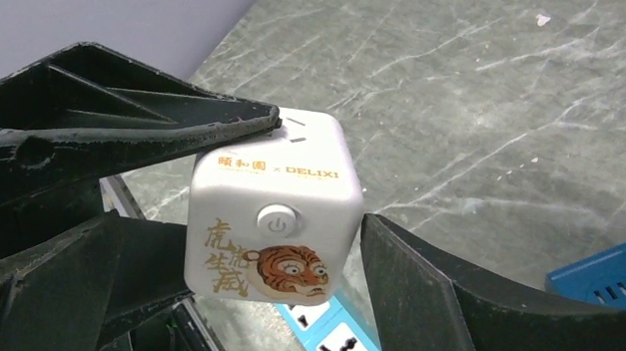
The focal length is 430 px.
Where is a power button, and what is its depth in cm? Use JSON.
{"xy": [276, 217], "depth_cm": 13.4}
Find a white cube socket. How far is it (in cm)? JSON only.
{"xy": [276, 189], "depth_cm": 13.2}
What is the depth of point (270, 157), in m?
0.144
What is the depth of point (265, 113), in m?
0.150
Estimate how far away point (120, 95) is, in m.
0.148
